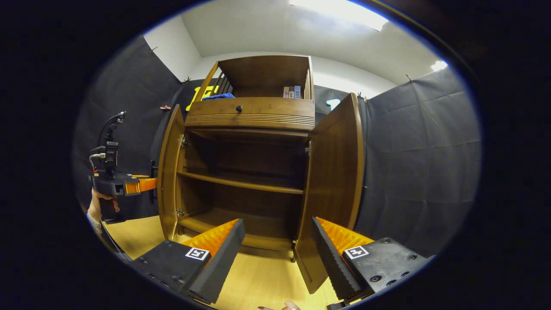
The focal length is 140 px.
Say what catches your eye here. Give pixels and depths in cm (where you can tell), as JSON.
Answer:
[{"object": "brown wooden shoe cabinet", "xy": [254, 114], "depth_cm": 50.2}, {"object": "blue cloth", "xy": [217, 96], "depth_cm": 57.9}, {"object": "shelf", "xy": [241, 184], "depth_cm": 49.0}, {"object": "wooden floor", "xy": [258, 280]}]

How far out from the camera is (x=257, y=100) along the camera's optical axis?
0.515 metres

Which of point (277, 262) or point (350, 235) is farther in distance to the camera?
point (277, 262)

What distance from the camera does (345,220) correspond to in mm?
176

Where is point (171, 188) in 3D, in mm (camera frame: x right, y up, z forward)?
(-437, -141, 442)

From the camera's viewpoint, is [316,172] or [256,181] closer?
[316,172]

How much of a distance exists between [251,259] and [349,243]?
58.5 cm

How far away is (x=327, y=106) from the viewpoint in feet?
3.712

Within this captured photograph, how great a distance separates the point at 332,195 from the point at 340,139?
0.124m

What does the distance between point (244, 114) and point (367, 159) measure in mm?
1098

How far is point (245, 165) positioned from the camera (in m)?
0.840

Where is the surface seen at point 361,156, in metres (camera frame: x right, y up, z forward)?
(0.125, 0.004, 0.175)

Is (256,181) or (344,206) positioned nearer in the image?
(344,206)

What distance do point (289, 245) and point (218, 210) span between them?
1.764 feet

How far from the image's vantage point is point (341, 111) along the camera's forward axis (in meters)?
0.241

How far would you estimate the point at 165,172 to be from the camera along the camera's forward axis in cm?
38.6

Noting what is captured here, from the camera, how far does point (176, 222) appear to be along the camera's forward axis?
444mm

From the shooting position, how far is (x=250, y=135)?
58.5 centimetres
